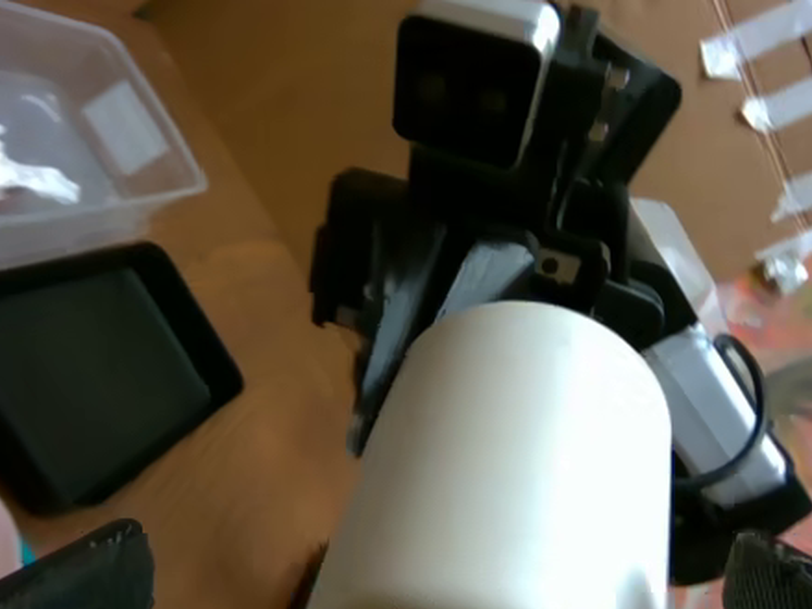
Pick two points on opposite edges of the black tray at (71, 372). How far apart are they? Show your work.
Real size ≈ 19.5 cm
Opposite edges: (15, 270), (146, 465)
Size in the image = √((146 - 15)² + (465 - 270)²) = 235 px
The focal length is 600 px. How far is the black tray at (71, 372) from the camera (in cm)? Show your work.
Depth = focal length × real size / size in the image = 600 × 19.5 / 235 = 49.8 cm
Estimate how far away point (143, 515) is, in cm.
51.3
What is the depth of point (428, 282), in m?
0.180
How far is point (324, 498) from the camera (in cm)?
76.9
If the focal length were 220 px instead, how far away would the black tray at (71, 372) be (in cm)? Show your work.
Depth = focal length × real size / size in the image = 220 × 19.5 / 235 = 18.3 cm
